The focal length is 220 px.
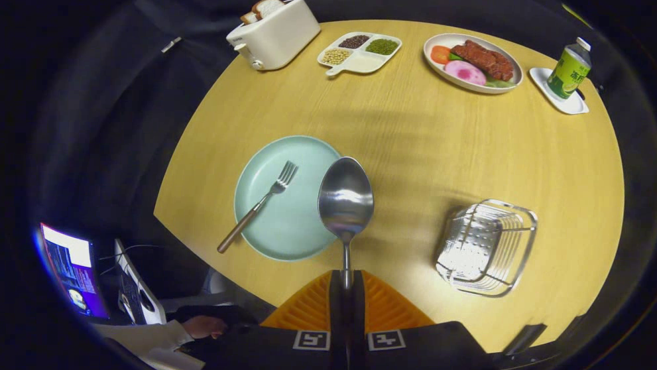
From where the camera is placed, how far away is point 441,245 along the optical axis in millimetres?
242

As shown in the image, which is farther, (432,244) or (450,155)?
(450,155)

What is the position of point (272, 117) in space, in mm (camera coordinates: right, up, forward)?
(-113, 155, 406)

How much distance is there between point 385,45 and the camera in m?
0.361

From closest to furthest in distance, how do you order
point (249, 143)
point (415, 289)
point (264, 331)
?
point (264, 331) → point (415, 289) → point (249, 143)

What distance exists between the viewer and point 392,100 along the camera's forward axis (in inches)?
12.92

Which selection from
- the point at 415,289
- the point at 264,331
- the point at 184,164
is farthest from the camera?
the point at 184,164

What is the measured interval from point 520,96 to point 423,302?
432mm

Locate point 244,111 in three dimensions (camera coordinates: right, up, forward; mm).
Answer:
(-195, 190, 445)

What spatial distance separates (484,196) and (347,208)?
21.6 centimetres

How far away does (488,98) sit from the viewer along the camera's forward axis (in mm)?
268

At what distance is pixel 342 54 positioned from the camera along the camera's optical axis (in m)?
0.387

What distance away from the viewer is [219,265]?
356 millimetres

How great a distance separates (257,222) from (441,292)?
302 mm

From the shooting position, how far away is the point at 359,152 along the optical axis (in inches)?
12.58

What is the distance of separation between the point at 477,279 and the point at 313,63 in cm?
56.0

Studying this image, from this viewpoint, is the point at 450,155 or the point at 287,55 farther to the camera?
the point at 287,55

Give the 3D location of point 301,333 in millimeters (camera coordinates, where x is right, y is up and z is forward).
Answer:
(-12, -64, 63)

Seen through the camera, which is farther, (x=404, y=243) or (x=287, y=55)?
(x=287, y=55)

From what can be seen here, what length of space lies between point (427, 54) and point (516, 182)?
31.0 cm

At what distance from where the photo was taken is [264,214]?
1.115 feet

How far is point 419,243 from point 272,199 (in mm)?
235

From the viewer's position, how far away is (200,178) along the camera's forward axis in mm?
433
